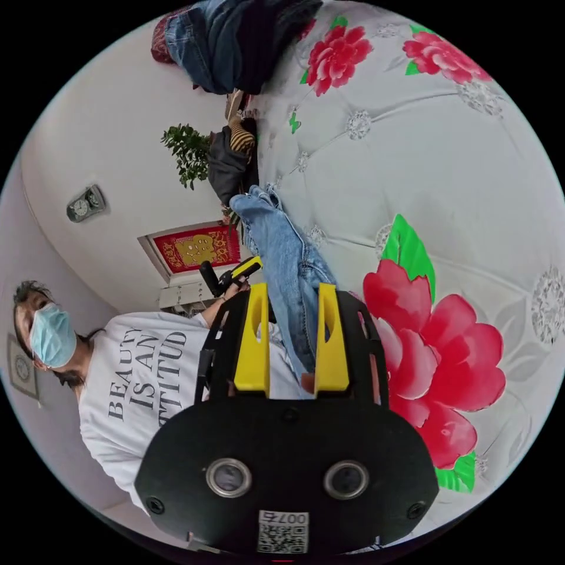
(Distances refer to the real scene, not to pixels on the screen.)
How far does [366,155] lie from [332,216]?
7.3 cm

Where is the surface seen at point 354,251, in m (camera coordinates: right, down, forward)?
(0.065, -0.034, 0.140)

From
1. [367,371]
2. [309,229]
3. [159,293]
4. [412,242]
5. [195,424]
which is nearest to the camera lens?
[195,424]

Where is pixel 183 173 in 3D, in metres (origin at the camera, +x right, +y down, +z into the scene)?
(-0.540, -0.625, 0.669)

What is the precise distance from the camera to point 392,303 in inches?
4.20

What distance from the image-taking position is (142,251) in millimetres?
1357

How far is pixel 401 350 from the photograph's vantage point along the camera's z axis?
0.101 m

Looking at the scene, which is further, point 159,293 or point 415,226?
point 159,293

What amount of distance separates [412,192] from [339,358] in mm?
106

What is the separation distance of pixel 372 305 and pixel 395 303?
2.3cm

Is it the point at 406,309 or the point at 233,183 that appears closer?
the point at 406,309

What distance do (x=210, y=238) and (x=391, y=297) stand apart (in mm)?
1895

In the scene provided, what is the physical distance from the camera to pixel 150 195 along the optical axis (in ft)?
3.061

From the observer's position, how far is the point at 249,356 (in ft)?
0.230

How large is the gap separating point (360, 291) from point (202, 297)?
6.635ft

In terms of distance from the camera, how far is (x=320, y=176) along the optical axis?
161 millimetres

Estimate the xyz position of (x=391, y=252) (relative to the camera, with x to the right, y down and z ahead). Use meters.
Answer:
(0.077, -0.025, 0.101)

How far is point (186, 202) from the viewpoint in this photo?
1116mm

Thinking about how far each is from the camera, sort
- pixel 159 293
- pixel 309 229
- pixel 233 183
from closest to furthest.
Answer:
pixel 309 229
pixel 233 183
pixel 159 293

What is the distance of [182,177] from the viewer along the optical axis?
670mm

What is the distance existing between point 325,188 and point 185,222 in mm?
1533

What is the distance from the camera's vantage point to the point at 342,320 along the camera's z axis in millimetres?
85

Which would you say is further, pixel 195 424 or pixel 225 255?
pixel 225 255
